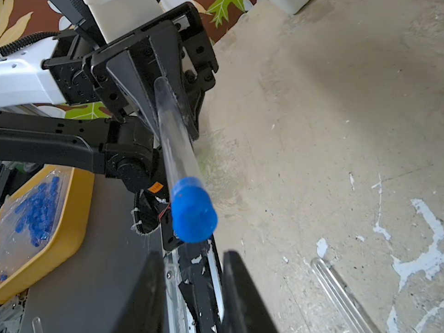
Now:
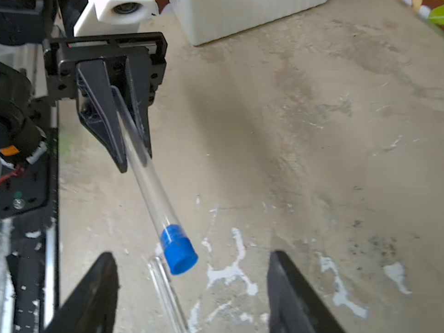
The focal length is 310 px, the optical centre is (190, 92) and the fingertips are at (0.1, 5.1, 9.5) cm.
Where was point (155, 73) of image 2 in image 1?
[200, 46]
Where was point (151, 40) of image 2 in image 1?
[180, 14]
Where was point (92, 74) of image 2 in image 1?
[118, 67]
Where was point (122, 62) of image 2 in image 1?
[149, 44]
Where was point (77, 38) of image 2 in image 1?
[108, 46]
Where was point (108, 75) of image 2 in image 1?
[135, 61]
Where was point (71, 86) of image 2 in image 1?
[117, 92]
